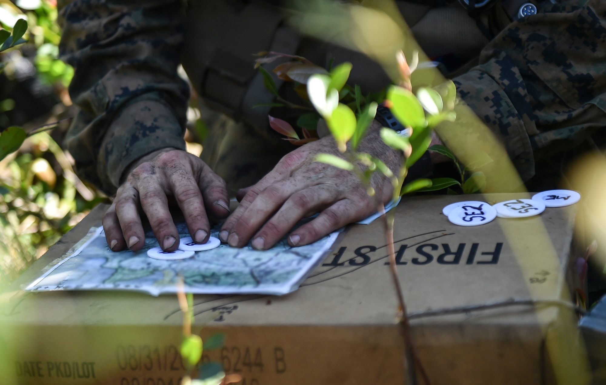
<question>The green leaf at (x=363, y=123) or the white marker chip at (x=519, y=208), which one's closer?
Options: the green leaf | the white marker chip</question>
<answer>the green leaf</answer>
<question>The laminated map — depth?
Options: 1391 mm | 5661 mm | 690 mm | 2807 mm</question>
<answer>690 mm</answer>
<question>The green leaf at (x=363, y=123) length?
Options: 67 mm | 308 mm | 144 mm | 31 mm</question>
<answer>31 mm</answer>
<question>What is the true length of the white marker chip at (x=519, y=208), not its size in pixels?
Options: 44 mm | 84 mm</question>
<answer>44 mm</answer>
